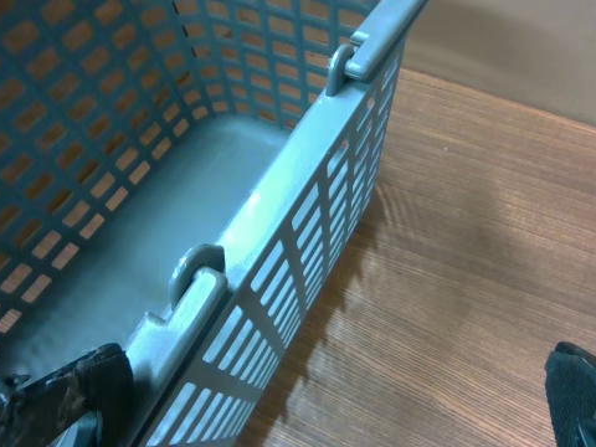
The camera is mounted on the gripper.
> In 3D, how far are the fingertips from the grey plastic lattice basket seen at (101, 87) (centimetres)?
36.3 centimetres
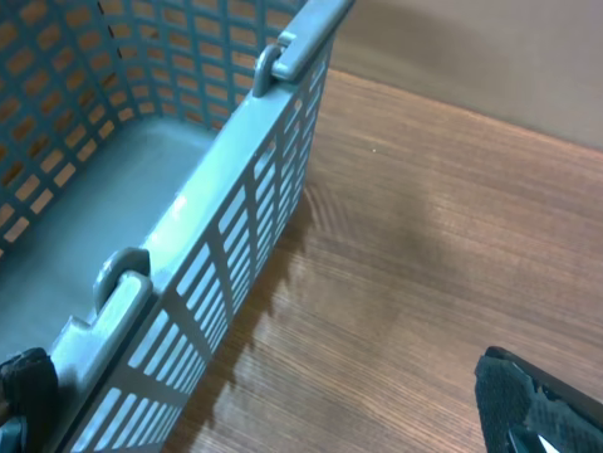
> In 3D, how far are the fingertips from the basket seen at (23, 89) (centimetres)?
36.4 centimetres
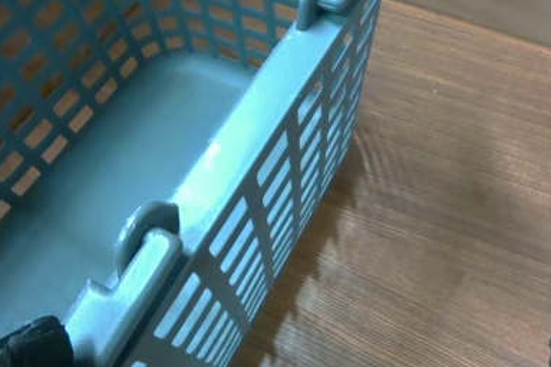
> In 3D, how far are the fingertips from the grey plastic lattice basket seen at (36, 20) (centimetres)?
36.6 centimetres
